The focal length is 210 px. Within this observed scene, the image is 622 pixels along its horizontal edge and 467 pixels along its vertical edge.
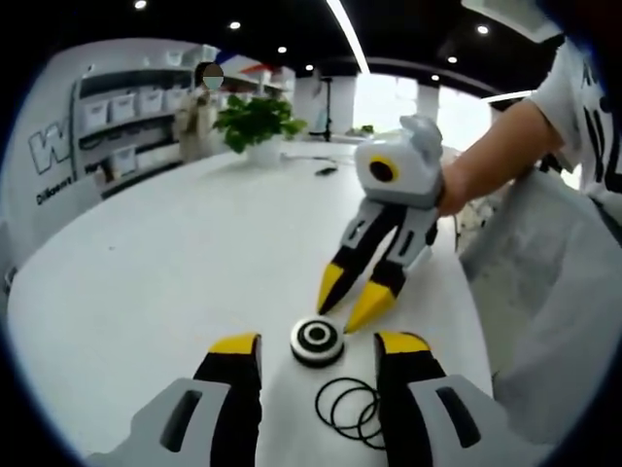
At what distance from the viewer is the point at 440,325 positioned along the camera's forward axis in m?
0.17

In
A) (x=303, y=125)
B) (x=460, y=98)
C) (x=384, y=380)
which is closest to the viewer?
(x=384, y=380)

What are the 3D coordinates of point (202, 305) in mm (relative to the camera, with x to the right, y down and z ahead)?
(-118, 69, 185)

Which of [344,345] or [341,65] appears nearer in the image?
[344,345]

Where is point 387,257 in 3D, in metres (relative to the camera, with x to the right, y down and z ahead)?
(0.060, 0.016, 0.168)

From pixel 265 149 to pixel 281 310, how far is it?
27.28 inches

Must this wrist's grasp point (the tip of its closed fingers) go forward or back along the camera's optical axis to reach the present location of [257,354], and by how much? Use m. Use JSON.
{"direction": "back", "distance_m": 0.029}

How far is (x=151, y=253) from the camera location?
252 mm

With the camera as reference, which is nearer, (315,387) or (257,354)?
(257,354)

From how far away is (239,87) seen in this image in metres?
2.56

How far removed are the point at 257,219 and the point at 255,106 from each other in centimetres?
53.9

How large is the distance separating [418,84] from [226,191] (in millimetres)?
5374

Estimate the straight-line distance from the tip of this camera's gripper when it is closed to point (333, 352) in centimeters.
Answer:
3.4

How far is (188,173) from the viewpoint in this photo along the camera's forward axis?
2.447ft

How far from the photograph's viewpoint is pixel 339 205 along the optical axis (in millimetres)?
422

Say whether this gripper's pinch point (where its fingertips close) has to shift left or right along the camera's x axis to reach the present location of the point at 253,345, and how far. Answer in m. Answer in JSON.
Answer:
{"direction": "left", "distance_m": 0.035}

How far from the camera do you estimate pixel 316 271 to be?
0.792 feet

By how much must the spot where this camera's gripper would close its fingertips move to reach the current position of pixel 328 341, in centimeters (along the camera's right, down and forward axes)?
(0.6, 1.9, 2.7)

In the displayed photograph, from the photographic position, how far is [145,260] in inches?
9.29

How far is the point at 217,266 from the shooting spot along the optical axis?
24.1 centimetres

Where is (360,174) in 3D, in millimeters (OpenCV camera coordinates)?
(42, -61, 188)

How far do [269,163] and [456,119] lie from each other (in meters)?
5.17

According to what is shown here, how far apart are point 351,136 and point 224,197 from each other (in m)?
3.81

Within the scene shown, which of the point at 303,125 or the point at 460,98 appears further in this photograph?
the point at 460,98

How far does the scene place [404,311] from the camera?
7.42 inches

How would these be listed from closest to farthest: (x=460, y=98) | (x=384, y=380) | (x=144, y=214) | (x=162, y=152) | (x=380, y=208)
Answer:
1. (x=384, y=380)
2. (x=380, y=208)
3. (x=144, y=214)
4. (x=162, y=152)
5. (x=460, y=98)

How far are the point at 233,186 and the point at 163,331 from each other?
0.47 metres
